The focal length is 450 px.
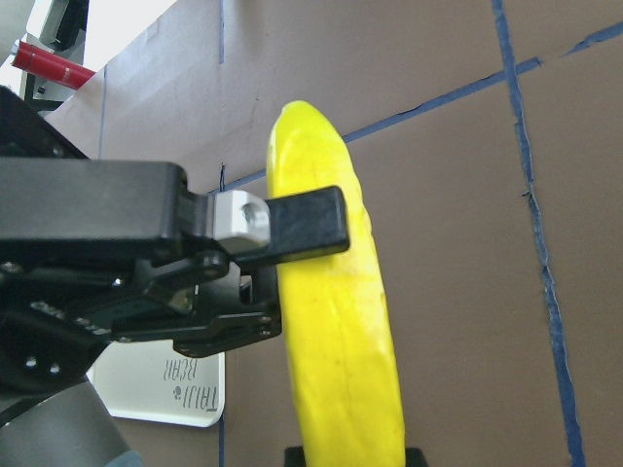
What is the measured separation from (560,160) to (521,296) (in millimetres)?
113

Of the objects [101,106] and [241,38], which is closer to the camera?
[241,38]

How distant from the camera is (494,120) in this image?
0.397 m

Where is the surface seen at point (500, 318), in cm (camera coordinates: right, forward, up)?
(15.3, 36.7, -7.1)

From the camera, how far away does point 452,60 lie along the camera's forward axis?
434 millimetres

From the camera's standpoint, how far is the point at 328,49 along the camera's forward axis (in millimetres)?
545

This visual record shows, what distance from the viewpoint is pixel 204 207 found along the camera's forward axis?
5.99 inches

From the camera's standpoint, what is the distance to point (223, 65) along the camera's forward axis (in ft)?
2.256

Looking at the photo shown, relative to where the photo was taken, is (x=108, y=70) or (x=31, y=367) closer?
(x=31, y=367)

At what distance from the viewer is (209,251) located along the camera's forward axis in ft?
0.507

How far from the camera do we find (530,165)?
37.1 centimetres

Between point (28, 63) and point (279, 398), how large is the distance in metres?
1.005

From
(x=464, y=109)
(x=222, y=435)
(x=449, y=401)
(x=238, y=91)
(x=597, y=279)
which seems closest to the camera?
(x=597, y=279)

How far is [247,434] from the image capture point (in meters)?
0.533

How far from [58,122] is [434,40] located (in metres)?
1.029

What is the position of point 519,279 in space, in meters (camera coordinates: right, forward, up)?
(0.166, 0.363, -0.038)

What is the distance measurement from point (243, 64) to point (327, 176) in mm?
551

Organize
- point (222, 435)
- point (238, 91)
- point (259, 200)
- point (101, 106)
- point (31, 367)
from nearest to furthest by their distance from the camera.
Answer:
point (259, 200) → point (31, 367) → point (222, 435) → point (238, 91) → point (101, 106)

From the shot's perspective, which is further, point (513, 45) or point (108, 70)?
point (108, 70)

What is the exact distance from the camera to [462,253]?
396mm

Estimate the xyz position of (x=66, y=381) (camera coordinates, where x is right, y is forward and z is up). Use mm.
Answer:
(-111, 203, -68)

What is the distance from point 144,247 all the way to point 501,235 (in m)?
0.317

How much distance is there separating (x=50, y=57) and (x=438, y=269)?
43.09 inches
